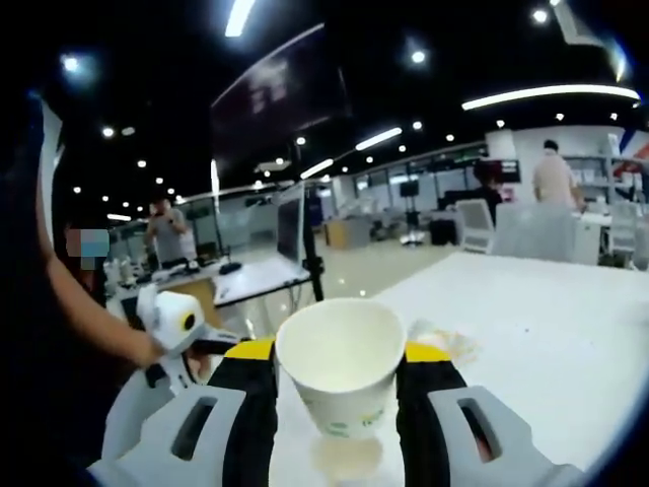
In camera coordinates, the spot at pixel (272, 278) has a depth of 0.588 m.
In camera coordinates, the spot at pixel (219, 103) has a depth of 0.620 m.
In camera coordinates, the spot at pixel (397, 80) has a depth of 2.401 m.
